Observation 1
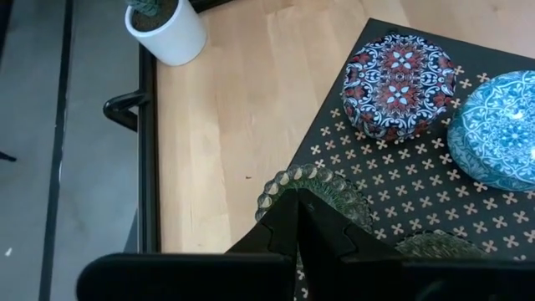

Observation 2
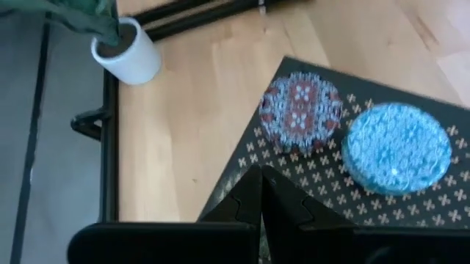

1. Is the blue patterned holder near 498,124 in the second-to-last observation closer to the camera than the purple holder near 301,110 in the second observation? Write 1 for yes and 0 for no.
1
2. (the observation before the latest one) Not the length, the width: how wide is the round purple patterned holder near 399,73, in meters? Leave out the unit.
0.060
